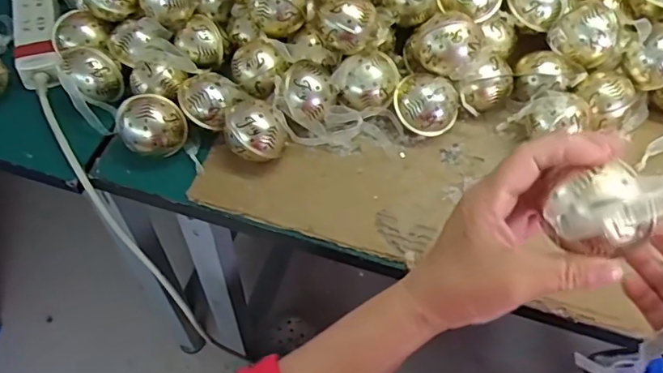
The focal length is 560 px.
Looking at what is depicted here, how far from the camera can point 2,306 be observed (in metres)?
1.368

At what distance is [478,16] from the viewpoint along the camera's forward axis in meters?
0.556

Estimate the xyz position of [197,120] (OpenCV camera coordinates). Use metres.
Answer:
(-0.124, -0.061, 0.516)

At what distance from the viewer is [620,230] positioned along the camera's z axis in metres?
0.288

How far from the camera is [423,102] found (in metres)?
0.518

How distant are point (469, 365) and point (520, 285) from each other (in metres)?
0.936

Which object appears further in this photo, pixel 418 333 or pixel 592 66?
pixel 592 66

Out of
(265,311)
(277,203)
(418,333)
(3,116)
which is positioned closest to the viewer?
(418,333)

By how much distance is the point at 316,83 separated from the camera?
20.20 inches

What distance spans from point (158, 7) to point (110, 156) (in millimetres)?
154

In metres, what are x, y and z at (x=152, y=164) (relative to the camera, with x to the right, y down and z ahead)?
(-0.169, -0.021, 0.526)

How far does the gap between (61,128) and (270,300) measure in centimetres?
70.2

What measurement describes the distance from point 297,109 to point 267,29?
0.283 feet

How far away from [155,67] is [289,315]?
775 millimetres

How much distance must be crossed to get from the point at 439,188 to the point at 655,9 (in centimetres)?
28.6

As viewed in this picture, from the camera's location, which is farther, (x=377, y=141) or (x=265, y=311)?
(x=265, y=311)

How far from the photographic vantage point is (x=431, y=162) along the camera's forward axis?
1.745 ft

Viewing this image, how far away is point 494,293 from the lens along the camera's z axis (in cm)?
30.8

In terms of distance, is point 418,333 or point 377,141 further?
point 377,141

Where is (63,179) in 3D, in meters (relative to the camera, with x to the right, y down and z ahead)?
(-0.251, -0.006, 0.520)

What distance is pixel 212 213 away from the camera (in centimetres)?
50.0

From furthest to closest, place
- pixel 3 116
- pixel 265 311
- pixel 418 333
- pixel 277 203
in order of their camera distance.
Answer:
pixel 265 311 → pixel 3 116 → pixel 277 203 → pixel 418 333

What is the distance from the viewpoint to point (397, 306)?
0.328m
